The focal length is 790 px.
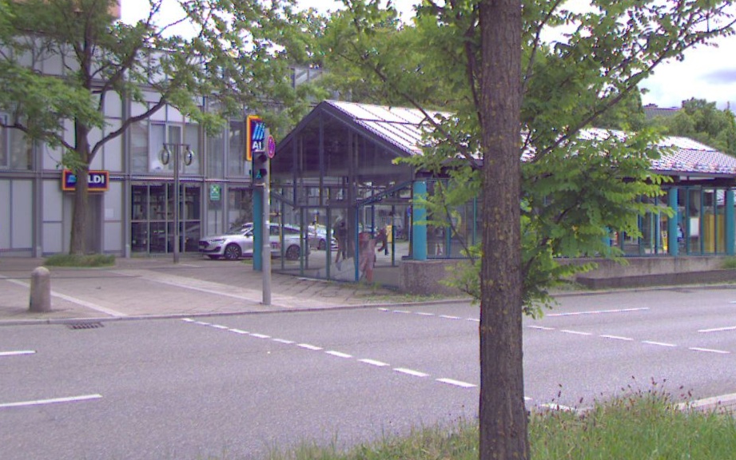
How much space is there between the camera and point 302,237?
79.9 feet

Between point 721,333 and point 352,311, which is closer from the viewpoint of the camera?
point 721,333

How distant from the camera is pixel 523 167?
3637 mm

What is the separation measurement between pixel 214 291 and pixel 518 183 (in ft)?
43.5

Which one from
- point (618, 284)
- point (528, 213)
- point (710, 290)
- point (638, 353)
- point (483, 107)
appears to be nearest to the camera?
point (483, 107)

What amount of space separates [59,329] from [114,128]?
48.8 feet

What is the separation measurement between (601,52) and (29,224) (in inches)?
1078

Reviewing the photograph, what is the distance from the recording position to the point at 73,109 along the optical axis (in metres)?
21.4

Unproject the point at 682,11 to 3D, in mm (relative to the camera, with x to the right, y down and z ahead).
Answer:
(1252, -839, 3170)

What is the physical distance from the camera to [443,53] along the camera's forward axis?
3.37 m

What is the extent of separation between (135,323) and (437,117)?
9.02 meters

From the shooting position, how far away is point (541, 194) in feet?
11.4

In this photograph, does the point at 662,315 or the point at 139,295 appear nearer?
the point at 662,315

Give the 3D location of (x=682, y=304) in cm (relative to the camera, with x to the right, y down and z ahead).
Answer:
(604, 138, 1544)

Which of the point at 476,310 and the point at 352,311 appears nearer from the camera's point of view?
the point at 476,310

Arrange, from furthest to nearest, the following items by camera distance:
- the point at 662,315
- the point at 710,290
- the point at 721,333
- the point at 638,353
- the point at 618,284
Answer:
the point at 618,284 > the point at 710,290 > the point at 662,315 > the point at 721,333 > the point at 638,353

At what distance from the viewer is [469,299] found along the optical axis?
3527 mm

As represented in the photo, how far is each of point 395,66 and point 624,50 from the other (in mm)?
1178

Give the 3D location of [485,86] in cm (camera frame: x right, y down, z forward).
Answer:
(49, -58, 329)

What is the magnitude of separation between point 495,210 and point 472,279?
30 centimetres

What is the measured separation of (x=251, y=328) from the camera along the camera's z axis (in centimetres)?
1129

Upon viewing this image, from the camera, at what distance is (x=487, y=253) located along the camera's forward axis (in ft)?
11.0

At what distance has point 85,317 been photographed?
12680 mm
